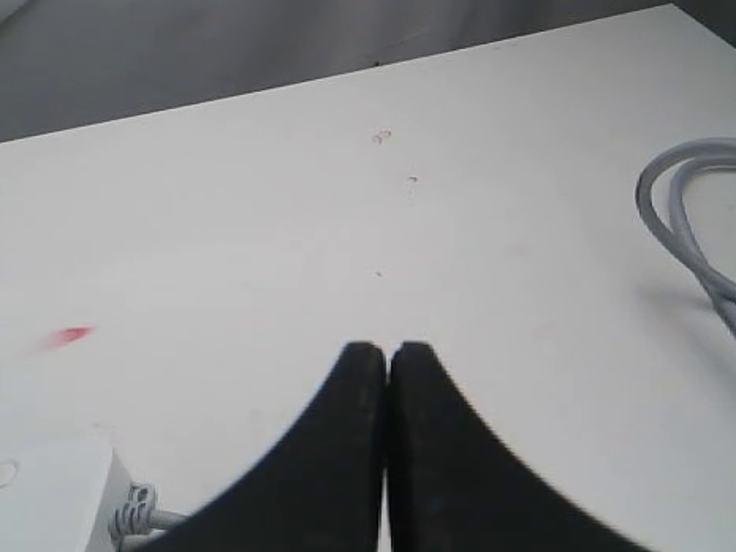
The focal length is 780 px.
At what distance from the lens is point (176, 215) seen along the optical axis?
0.523 m

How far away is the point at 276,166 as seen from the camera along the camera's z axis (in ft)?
1.822

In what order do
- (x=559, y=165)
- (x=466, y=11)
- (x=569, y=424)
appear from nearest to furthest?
(x=569, y=424), (x=559, y=165), (x=466, y=11)

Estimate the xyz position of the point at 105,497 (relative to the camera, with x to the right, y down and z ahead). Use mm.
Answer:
(-103, 87, 318)

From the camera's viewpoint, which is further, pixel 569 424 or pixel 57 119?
pixel 57 119

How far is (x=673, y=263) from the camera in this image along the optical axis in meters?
0.405

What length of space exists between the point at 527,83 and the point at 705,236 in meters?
0.224

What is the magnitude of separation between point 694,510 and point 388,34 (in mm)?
754

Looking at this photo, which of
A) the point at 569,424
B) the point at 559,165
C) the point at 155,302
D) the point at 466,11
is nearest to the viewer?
the point at 569,424

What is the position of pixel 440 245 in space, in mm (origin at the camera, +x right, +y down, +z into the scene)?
(42, -17, 450)

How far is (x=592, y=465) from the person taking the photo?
1.046ft

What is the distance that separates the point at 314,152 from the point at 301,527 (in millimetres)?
508

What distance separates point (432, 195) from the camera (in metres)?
0.492

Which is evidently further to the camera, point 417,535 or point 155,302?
point 155,302

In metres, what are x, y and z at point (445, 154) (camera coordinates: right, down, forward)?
(0.053, -0.084, 0.530)

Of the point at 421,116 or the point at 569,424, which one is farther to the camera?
the point at 421,116

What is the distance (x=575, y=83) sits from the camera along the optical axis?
58.0cm

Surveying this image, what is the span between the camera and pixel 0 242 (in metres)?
0.532

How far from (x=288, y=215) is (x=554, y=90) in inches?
9.00

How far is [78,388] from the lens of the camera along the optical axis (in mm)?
406

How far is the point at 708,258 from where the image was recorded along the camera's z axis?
40.4 centimetres

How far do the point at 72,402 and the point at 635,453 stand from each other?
0.876 ft

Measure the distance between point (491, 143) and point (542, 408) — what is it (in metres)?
0.239
